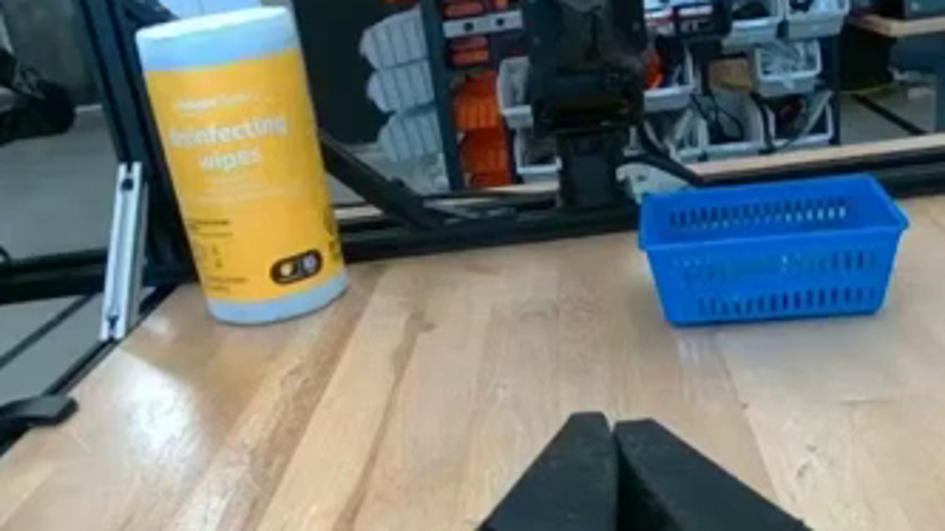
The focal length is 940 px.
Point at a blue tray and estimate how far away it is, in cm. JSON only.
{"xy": [773, 248], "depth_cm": 51.5}
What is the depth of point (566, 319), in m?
0.590
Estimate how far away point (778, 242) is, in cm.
51.2
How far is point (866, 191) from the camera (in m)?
0.573
